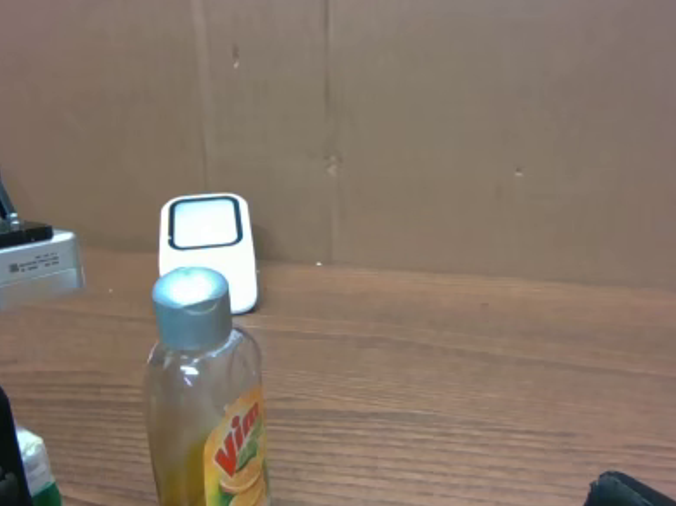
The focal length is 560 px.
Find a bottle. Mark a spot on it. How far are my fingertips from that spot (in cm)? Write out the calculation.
Where the fingertips would meet: pixel (316, 498), depth ≈ 9.5 cm
Bottle: pixel (205, 404), depth ≈ 23.4 cm
Ahead = object depth - fingertip depth = 23.4 - 9.5 = 13.9 cm
Right of the fingertips ≈ -4.6 cm
Down from the fingertips ≈ 1.2 cm
Distance = √(ahead² + right² + down²) = √(13.9² + (-4.6)² + 1.2²) = 14.7 cm
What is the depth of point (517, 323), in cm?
51.9
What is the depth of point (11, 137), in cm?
70.5
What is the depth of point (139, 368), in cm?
47.0
